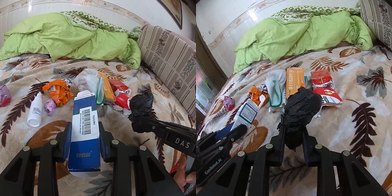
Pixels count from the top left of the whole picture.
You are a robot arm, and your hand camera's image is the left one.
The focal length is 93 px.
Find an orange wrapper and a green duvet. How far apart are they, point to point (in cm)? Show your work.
Orange wrapper: pixel (59, 93), depth: about 20.8 cm
Green duvet: pixel (69, 39), depth: about 43.4 cm
Gap in the image plane: about 32.7 cm
Depth gap = 43.4 - 20.8 = 22.6 cm
Total distance = sqrt(gap in the image plane^2 + depth gap^2) = sqrt(32.7^2 + 22.6^2) = 39.7 cm
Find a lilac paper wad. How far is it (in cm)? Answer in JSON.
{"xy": [50, 106], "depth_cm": 20.3}
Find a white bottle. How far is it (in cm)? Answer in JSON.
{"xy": [35, 111], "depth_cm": 16.6}
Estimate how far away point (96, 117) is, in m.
0.111
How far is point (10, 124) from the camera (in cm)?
15.3
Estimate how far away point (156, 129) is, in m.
0.094
